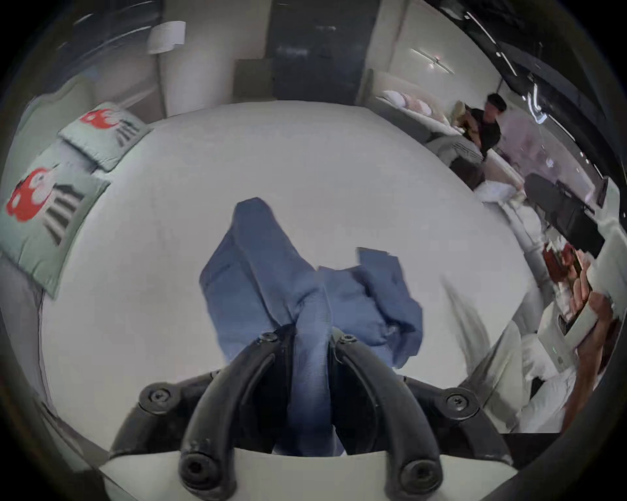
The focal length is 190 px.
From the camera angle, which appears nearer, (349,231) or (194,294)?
(194,294)

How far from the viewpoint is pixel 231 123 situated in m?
0.615

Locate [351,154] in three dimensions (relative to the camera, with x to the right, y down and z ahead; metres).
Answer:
(0.120, -0.306, 0.532)

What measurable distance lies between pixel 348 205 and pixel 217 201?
0.900 ft

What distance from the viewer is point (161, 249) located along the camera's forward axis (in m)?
0.259

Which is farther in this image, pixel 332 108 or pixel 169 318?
pixel 332 108

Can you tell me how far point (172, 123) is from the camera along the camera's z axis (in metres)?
0.643

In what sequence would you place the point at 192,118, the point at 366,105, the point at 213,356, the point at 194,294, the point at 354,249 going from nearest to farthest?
the point at 213,356, the point at 194,294, the point at 354,249, the point at 192,118, the point at 366,105

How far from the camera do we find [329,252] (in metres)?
0.304

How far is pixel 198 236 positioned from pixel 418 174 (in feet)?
2.178

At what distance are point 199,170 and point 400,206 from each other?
1.698 feet

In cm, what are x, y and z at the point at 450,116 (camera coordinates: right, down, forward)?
(280.1, -273.5, 243.9)

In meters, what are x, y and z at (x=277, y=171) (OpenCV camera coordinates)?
(-0.088, -0.190, 0.418)

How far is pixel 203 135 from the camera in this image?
528mm

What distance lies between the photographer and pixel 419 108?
198.4cm

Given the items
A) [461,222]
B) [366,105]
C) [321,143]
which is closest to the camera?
[461,222]

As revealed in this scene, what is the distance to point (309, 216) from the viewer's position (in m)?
0.345

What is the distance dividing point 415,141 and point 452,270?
0.859 m

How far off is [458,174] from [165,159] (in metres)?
1.980

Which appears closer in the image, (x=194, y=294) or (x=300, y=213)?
(x=194, y=294)

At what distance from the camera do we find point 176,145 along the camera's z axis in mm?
480

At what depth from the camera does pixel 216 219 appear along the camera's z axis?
0.312m

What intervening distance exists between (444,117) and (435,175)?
10.680 ft
